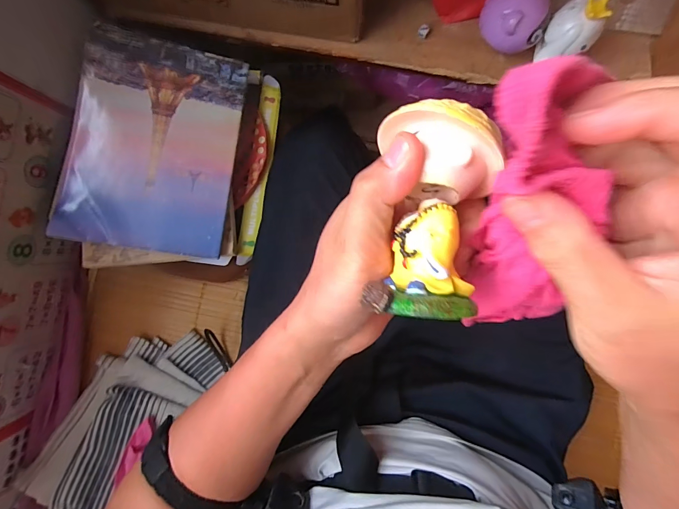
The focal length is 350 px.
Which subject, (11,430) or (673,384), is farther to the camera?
(11,430)

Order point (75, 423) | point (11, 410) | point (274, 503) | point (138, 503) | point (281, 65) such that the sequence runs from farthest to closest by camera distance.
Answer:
point (281, 65) → point (75, 423) → point (11, 410) → point (274, 503) → point (138, 503)

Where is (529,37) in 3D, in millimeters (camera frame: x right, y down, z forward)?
(212, -243, 384)

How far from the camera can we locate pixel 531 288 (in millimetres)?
170

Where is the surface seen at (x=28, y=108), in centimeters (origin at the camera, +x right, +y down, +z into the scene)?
(-37.5, -17.7, 41.1)

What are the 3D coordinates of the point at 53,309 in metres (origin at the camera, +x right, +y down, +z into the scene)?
(-0.415, 0.079, 0.505)

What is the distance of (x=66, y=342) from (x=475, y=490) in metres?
0.557

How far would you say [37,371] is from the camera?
49.9 centimetres

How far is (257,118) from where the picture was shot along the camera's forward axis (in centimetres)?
48.5

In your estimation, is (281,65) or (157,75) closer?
(157,75)

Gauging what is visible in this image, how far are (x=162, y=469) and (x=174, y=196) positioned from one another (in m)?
0.290

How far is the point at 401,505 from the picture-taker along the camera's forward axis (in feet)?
0.905

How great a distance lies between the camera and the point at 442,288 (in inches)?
6.22

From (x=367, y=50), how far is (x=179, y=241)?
34.0 centimetres

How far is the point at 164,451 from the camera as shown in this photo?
0.853 ft

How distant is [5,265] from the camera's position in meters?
0.419

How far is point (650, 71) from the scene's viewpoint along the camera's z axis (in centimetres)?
41.7

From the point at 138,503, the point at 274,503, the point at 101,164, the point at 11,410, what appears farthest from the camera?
the point at 11,410

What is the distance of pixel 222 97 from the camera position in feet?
1.437

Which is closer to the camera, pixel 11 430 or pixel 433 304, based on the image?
pixel 433 304

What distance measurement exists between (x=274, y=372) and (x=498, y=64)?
44.3cm

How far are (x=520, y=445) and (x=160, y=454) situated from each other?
1.105 feet

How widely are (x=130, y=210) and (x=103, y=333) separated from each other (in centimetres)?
25.2
